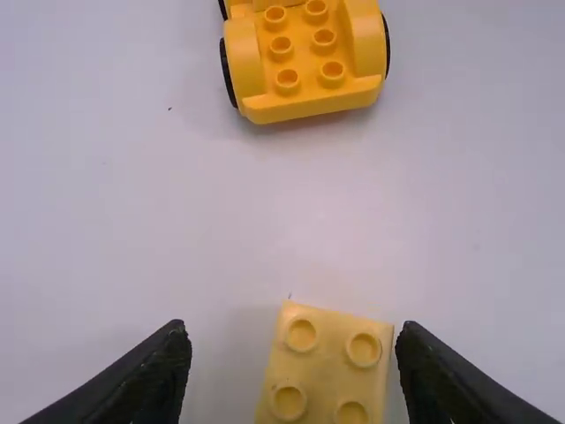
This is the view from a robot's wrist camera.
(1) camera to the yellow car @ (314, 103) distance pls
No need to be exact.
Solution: 122 mm
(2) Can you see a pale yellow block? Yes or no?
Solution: yes
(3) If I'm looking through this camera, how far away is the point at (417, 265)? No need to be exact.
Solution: 117 mm
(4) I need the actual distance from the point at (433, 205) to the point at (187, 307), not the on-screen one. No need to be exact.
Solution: 94 mm
